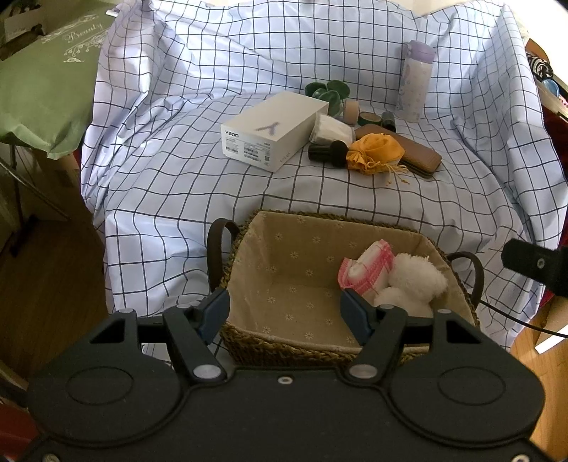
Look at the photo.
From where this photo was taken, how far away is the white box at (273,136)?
327 mm
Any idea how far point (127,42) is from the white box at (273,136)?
401 mm
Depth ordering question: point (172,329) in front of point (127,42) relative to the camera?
yes
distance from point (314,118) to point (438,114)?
360 mm
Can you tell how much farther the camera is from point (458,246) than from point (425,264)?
54 mm
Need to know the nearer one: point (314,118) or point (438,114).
point (314,118)
